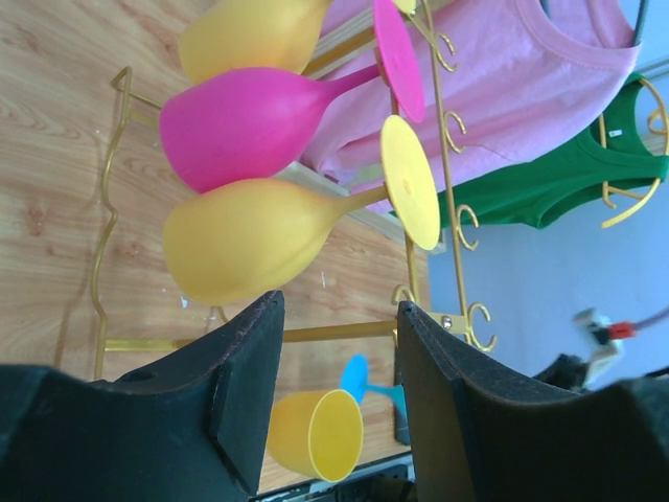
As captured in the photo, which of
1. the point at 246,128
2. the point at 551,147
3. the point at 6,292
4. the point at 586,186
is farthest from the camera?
the point at 586,186

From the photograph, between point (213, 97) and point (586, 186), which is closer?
point (213, 97)

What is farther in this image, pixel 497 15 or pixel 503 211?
pixel 503 211

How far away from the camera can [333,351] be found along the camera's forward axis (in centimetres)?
66.2

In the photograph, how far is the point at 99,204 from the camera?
1.377ft

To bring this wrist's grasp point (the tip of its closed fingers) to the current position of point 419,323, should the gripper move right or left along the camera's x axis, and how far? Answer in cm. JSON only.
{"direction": "right", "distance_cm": 2.3}

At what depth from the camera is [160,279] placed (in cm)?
45.6

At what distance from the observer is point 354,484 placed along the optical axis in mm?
642

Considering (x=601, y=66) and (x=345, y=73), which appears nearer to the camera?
(x=601, y=66)

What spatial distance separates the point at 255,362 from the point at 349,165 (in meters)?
0.528

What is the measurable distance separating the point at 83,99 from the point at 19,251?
0.174m

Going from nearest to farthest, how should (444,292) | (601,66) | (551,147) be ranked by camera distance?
(601,66)
(551,147)
(444,292)

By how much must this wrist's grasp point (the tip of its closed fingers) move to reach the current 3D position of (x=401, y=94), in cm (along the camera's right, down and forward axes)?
(3.5, -10.8, 7.8)

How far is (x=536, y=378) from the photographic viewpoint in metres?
0.468

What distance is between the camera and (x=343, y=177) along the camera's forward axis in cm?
65.2

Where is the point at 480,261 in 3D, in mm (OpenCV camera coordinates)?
(321, 16, 940)

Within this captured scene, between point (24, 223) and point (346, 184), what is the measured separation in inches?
17.12

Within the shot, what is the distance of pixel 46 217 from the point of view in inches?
14.96

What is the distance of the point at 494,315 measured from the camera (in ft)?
2.943

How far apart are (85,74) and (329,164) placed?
0.320 m

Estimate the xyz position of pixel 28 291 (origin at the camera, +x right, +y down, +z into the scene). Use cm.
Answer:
(-27.8, 3.2, 35.9)

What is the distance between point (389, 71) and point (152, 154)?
361 mm

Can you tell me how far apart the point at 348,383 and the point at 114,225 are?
0.330m

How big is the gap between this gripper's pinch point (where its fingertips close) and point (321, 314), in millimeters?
513

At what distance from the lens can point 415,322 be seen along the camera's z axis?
4.62 inches

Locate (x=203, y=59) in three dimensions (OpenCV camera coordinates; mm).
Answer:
(-103, -146, 303)

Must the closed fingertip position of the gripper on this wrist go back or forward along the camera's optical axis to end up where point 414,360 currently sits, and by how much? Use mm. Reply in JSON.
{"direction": "back", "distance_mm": 37}
